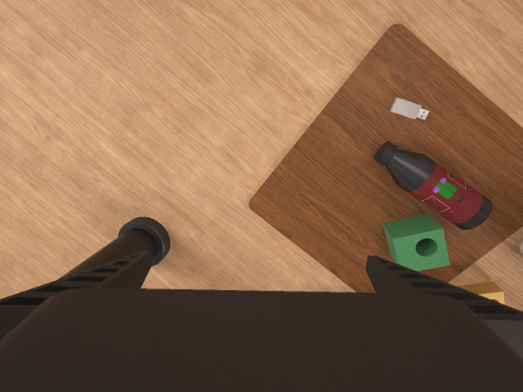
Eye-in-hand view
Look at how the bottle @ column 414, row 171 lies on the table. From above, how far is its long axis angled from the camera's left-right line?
33 deg
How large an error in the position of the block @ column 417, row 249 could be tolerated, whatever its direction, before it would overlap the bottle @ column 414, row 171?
0.4 inches
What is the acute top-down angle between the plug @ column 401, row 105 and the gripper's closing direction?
17 deg
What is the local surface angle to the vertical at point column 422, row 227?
0 deg
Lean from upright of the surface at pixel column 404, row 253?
90 deg
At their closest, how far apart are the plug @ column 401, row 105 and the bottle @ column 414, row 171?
1.5 inches
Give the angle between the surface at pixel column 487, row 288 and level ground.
89 deg
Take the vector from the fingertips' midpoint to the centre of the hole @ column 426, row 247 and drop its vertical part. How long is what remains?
8.2 inches
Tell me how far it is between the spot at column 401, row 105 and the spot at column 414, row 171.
3.5 inches
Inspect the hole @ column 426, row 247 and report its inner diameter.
1.1 inches
